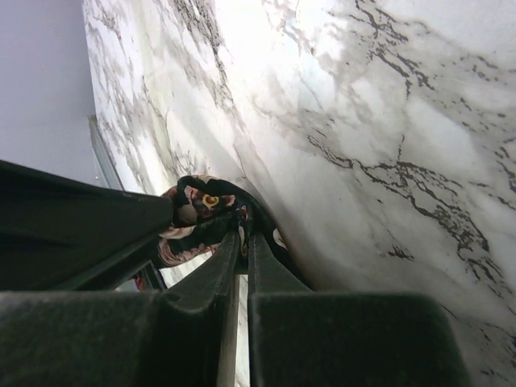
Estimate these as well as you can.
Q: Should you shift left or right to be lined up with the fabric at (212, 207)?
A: left
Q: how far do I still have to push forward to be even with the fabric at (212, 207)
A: 1.0 cm
